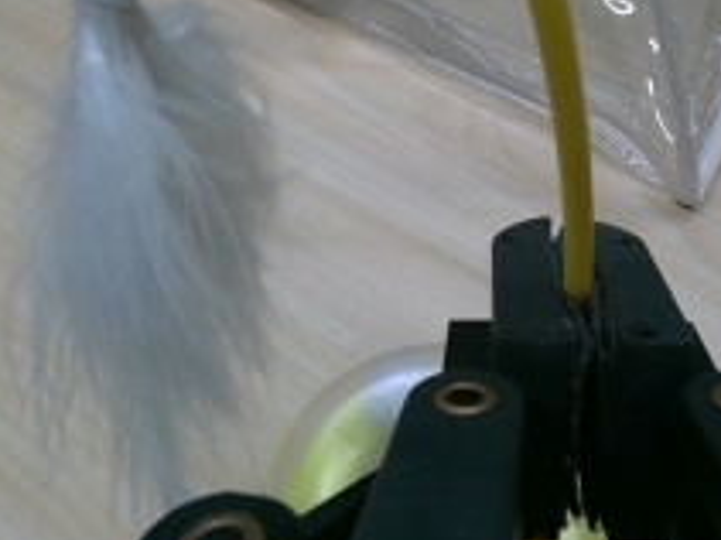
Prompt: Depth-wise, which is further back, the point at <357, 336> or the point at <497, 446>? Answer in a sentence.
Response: When the point at <357, 336> and the point at <497, 446> are compared by camera distance, the farther is the point at <357, 336>.

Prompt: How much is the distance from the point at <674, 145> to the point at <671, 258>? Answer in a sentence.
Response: The estimated distance from the point at <671, 258> to the point at <674, 145> is 4.3 centimeters.

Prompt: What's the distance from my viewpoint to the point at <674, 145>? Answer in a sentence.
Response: Measured from the camera, the point at <674, 145> is 26.6 centimeters away.

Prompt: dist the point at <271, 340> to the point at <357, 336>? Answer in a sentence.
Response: The vector from the point at <271, 340> to the point at <357, 336> has a length of 2.9 centimeters.

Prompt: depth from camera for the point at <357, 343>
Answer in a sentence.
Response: The point at <357, 343> has a depth from the camera of 26.3 centimeters.

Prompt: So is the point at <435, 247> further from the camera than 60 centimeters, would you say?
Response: No

